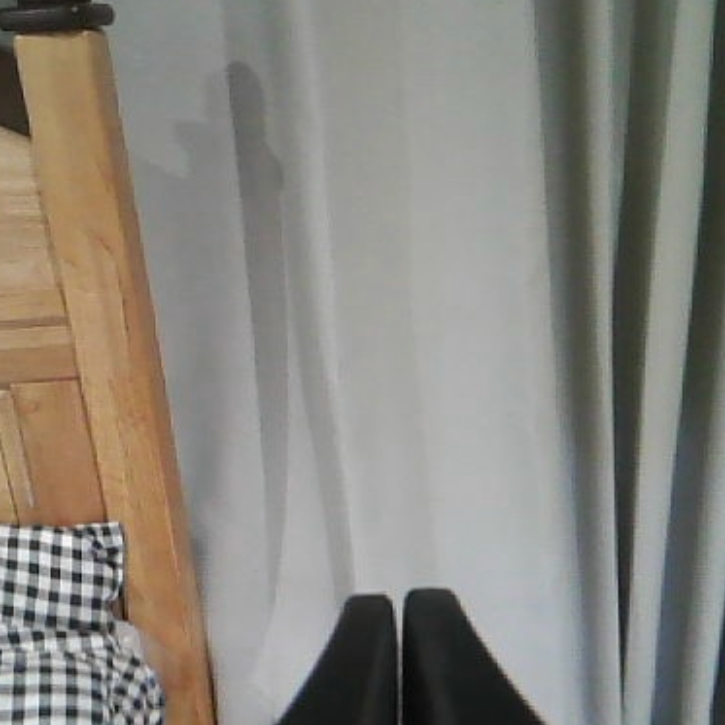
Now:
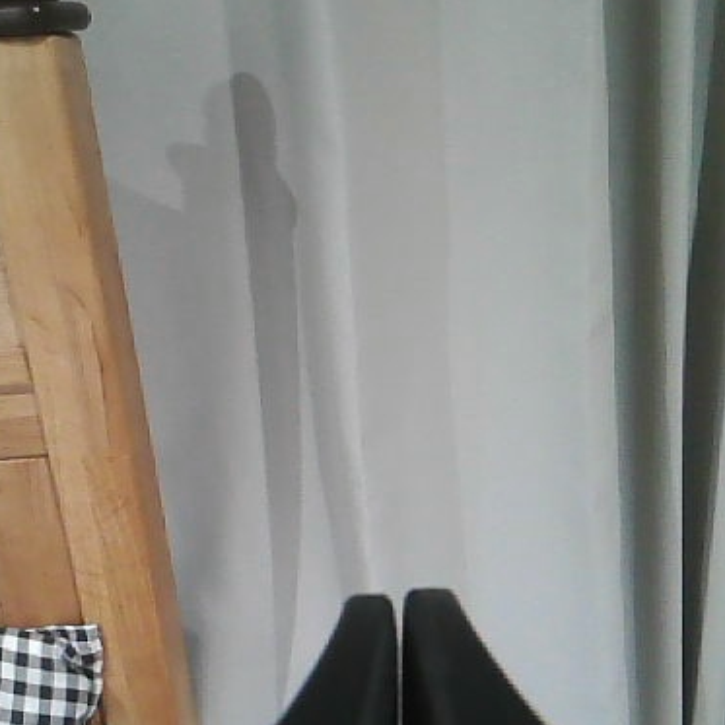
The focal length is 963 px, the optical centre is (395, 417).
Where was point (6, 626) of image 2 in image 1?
[43, 524]
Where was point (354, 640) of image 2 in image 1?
on the gripper
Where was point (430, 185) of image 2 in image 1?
[395, 156]
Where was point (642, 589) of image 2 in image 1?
[582, 509]
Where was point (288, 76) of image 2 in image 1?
[276, 64]
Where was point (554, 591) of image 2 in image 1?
[502, 502]
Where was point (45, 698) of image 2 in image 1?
[76, 582]
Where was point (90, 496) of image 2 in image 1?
[113, 412]
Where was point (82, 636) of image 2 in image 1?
[106, 532]
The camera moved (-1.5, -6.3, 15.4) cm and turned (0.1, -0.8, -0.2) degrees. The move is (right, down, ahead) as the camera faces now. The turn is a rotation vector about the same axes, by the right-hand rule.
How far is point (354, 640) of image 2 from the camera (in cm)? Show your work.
In image 1: it moves with the camera, so can't triangulate
Depth by eye ≈ 10.3 cm
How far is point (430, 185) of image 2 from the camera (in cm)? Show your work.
In image 1: (395, 156)
Lens distortion: small
Without the rotation = (395, 156) rotated by (-0.1, 0.8, 0.2) degrees = (409, 158)
Parallax in y = 158 - 185 = -27 px
Pixels from centre = 158 - 417 = -259 px
Depth = (focal length · move down - pixels from centre · move ahead) / parallax = (963 · (-6.3) - (-259) · 15.4) / (-27) = (-6066.9 - (-3988.6)) / (-27) = -2078.3 / (-27) = 77.0 cm
